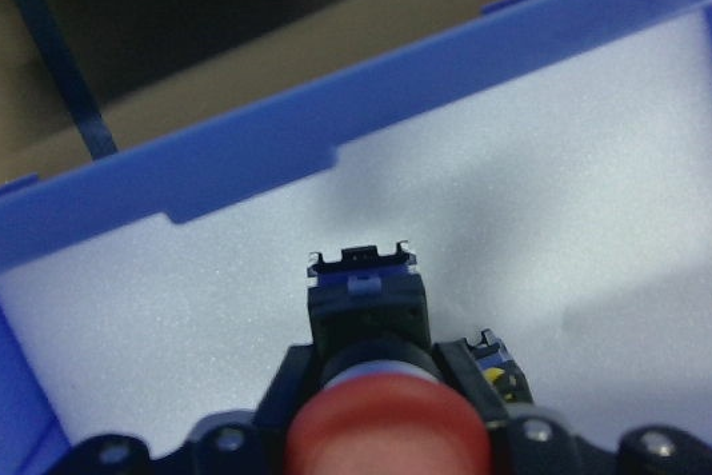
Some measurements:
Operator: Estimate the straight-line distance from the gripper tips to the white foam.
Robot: 0.108 meters
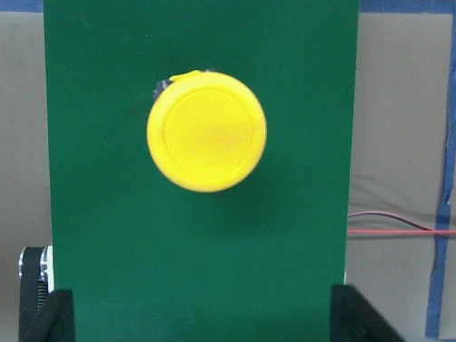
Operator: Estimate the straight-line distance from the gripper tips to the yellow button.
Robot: 0.064 meters
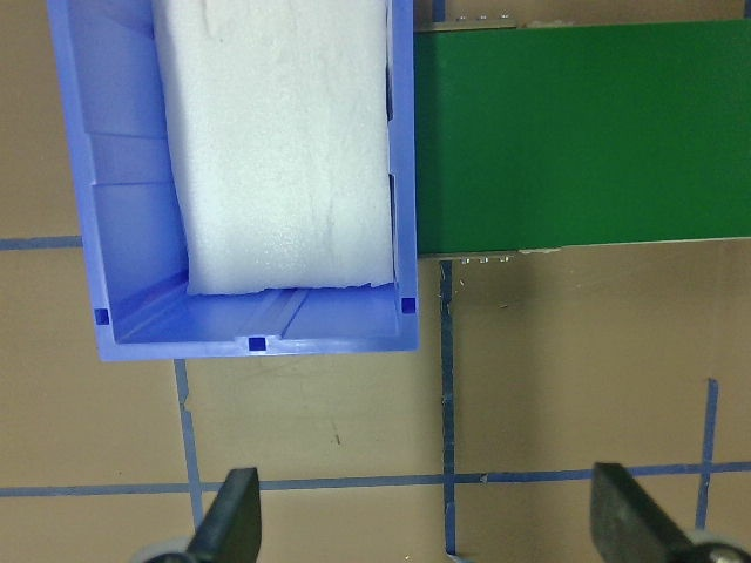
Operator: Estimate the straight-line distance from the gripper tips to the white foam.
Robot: 0.333 meters
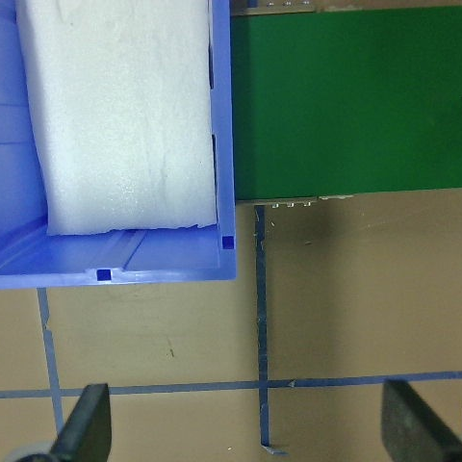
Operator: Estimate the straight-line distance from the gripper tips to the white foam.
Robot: 0.333 meters
